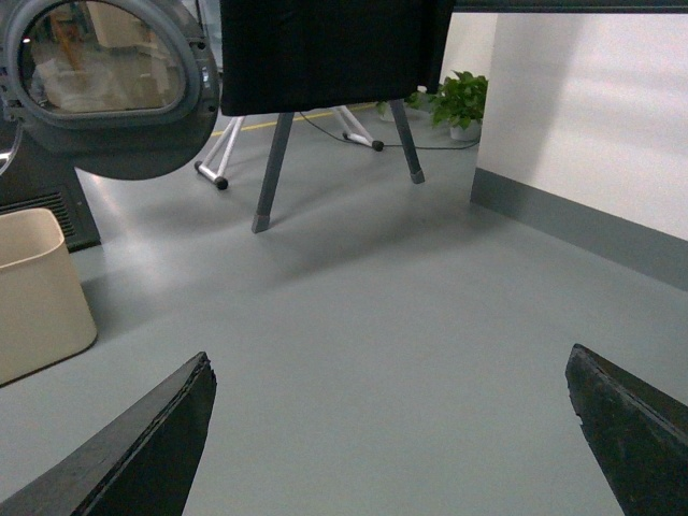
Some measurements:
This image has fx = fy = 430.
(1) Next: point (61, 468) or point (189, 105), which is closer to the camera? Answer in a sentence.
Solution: The nearer one is point (61, 468).
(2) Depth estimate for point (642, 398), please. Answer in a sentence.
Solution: It's 7.8 centimetres away.
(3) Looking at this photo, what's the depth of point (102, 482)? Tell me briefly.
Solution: 6.3 centimetres.
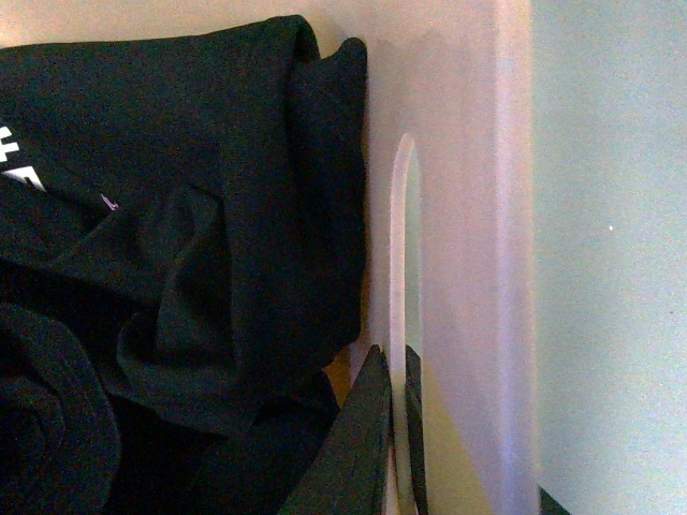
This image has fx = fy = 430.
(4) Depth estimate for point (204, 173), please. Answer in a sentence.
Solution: It's 16.8 centimetres away.
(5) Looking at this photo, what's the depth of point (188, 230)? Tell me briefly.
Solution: 18.5 centimetres.
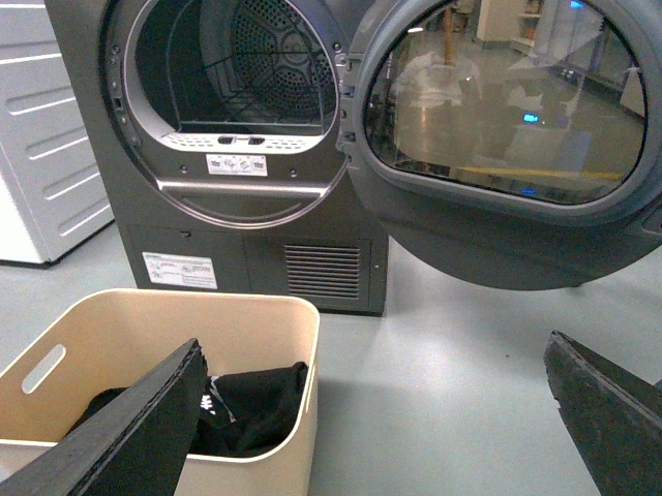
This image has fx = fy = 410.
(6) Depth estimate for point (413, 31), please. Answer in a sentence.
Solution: It's 52.1 centimetres away.
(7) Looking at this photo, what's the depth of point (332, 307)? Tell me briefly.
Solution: 91.8 centimetres.
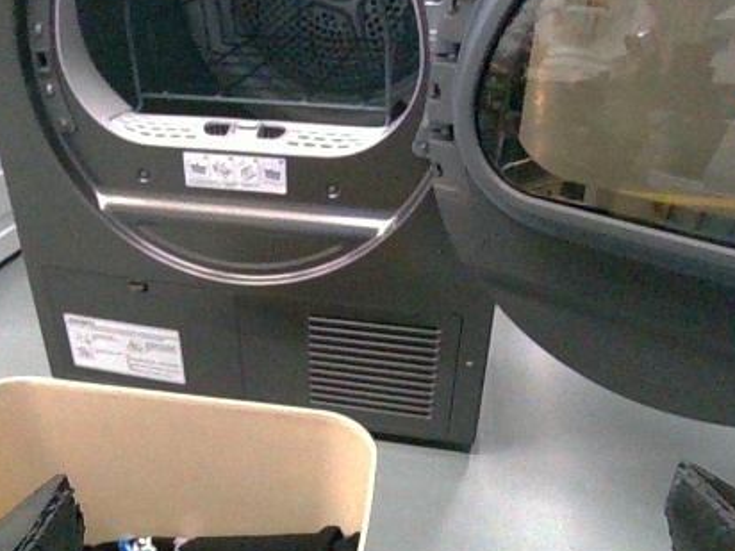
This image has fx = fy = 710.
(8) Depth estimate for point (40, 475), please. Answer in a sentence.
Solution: It's 63.4 centimetres away.
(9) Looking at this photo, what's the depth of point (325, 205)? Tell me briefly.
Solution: 78.3 centimetres.
